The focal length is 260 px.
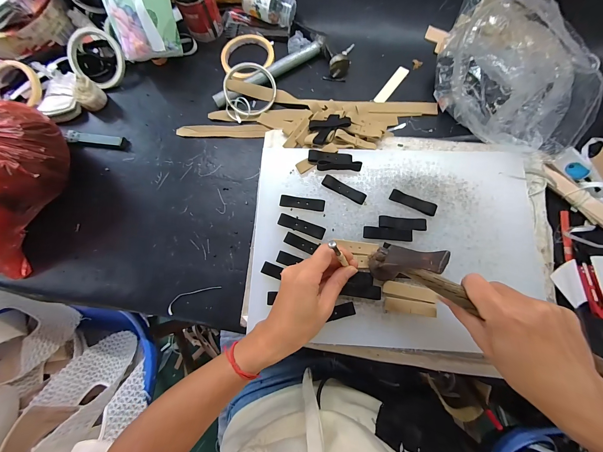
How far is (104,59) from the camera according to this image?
0.47m

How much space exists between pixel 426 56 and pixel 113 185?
575 millimetres

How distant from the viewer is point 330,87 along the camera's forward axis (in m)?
0.45

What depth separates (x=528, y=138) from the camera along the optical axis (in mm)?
344

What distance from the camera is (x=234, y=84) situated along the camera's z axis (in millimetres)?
428

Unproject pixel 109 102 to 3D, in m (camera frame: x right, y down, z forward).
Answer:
(-0.347, -0.223, 0.461)

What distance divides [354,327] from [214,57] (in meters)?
0.51

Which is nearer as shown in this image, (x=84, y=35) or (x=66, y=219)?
(x=66, y=219)

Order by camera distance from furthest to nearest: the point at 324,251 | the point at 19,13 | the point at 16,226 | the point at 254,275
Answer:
the point at 19,13 → the point at 16,226 → the point at 254,275 → the point at 324,251

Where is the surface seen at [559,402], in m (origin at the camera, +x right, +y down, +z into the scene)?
(0.191, 0.131, 0.189)

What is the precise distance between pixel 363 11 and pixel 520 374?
561mm

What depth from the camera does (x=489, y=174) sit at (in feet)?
1.12

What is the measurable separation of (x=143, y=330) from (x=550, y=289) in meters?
0.60

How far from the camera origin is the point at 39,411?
0.45m

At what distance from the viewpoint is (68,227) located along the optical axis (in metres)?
0.40

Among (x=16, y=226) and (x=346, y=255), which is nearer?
(x=346, y=255)

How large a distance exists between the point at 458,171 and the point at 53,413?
30.76 inches

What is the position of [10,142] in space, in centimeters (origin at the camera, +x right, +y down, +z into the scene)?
(-37.2, -10.7, 32.6)

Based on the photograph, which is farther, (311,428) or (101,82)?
(101,82)

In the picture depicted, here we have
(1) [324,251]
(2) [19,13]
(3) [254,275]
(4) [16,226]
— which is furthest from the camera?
(2) [19,13]

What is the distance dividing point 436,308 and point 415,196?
14.5cm

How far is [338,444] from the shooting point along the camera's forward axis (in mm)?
263

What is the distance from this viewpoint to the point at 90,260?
392 millimetres
